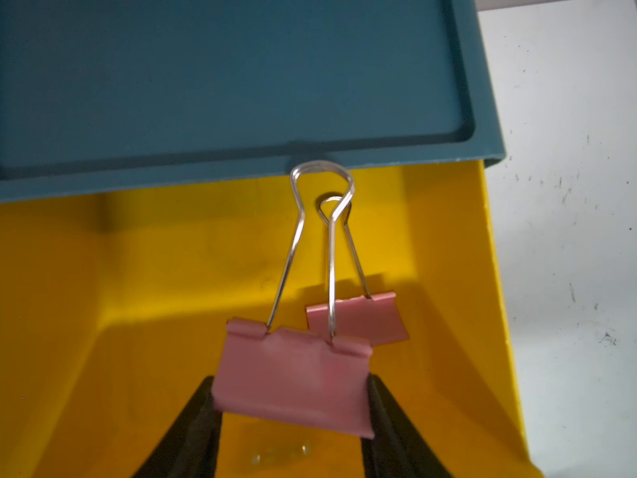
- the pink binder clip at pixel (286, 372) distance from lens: 0.09 m
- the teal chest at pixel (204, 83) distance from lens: 0.08 m
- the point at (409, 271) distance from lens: 0.16 m
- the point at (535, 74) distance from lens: 0.39 m
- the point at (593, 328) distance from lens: 0.37 m
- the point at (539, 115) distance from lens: 0.39 m
